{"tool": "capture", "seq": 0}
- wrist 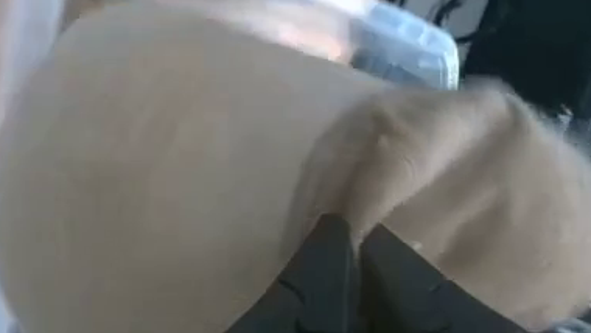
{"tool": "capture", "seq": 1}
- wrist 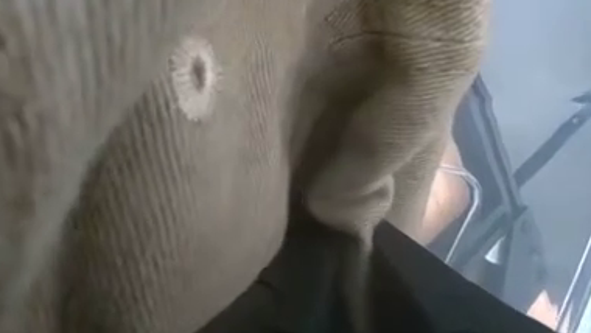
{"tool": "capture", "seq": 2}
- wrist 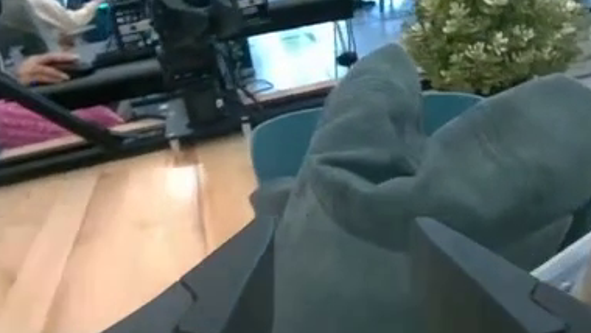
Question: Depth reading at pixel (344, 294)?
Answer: 25.0 cm

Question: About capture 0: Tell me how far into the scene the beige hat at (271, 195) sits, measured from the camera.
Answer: 12.7 cm

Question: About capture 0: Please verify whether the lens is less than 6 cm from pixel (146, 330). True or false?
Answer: false

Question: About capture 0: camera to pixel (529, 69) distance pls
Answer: 197.6 cm

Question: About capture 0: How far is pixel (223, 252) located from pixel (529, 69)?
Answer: 211.9 cm

